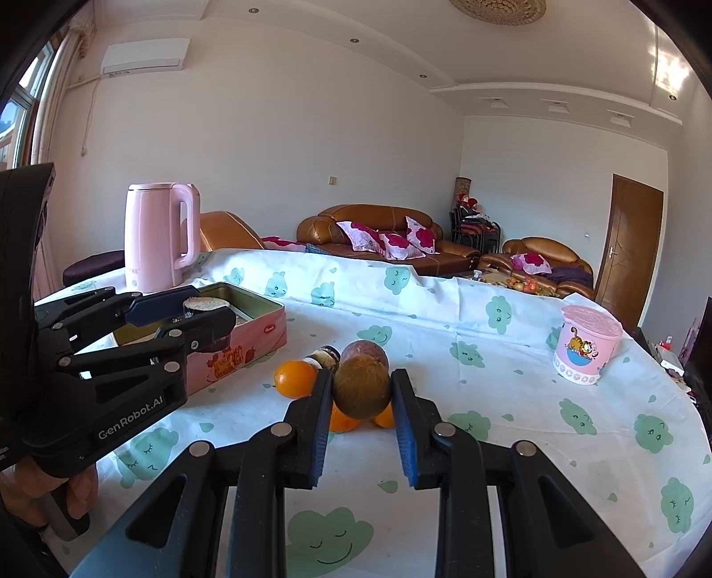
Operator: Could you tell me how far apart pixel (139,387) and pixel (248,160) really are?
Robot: 253.1 cm
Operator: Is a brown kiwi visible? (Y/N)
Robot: Y
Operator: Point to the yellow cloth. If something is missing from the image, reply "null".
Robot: null
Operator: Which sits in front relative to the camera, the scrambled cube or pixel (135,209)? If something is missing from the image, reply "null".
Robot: null
